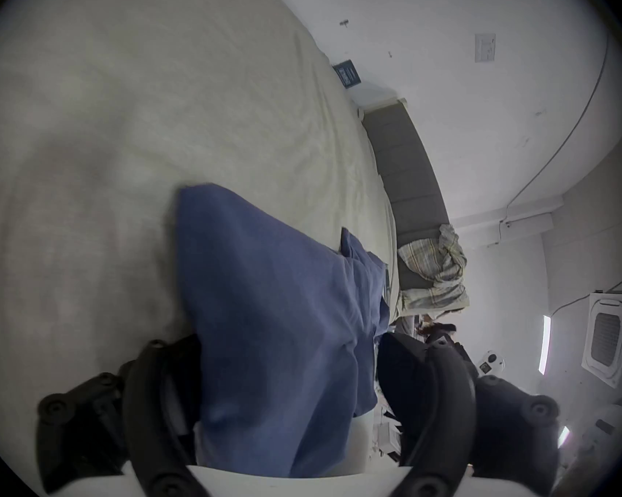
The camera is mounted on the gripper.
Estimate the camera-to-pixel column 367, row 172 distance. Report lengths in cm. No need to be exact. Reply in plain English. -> In this image, the depth of pixel column 367, row 172 is roughly 65 centimetres.
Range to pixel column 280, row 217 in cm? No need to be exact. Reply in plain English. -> The range from the camera to pixel column 280, row 217 is 16 centimetres.
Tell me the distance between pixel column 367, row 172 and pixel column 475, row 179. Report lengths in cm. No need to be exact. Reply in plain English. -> Measured in 3D, the distance from pixel column 367, row 172 to pixel column 475, row 179 is 252 centimetres.
